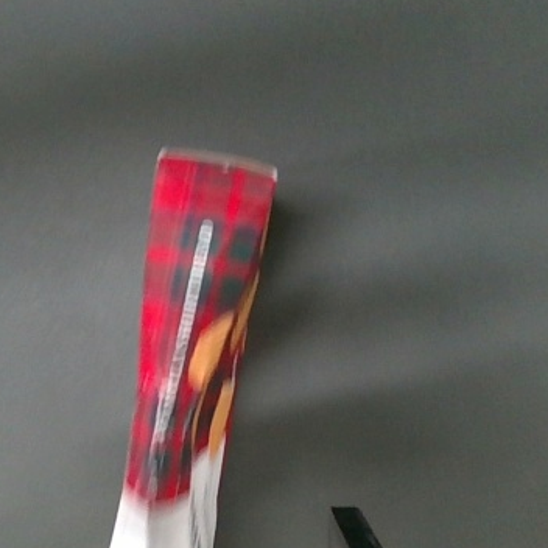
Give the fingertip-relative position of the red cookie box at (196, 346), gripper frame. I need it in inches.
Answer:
Head 0.5 in to the right, 1.4 in up and 1.8 in forward.
